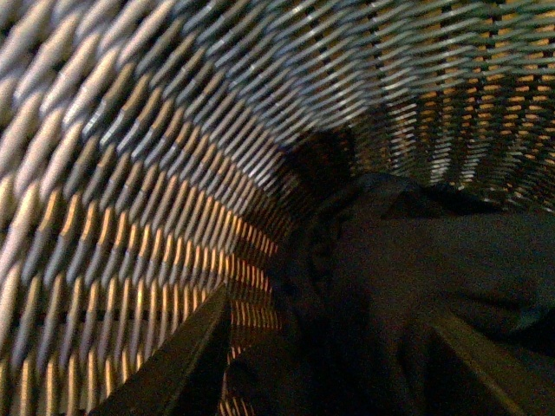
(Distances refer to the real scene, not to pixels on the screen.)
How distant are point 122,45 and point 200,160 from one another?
7.9 cm

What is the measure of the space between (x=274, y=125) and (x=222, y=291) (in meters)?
0.150

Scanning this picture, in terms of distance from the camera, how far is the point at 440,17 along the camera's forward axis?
0.573ft

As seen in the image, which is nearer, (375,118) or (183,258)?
(183,258)

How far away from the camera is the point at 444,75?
8.09 inches

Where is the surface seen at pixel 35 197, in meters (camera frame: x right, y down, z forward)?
(-0.079, -0.005, 0.111)

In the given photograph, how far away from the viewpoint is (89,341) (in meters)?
0.138

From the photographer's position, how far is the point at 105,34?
0.362ft

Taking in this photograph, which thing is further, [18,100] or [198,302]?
[198,302]

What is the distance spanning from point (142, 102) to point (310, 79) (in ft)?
0.340

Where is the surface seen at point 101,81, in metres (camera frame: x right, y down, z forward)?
(-0.060, -0.045, 0.116)

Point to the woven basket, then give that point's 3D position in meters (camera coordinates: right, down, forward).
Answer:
(131, 173), at (-0.065, -0.017, 0.152)

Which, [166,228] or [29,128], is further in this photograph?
[166,228]

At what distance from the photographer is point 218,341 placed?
0.281ft

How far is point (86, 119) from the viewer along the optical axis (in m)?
0.119

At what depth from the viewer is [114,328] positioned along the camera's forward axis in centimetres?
14.9

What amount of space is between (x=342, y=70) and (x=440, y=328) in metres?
0.165

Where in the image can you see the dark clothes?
(416, 277)

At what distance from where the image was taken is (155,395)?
0.062m
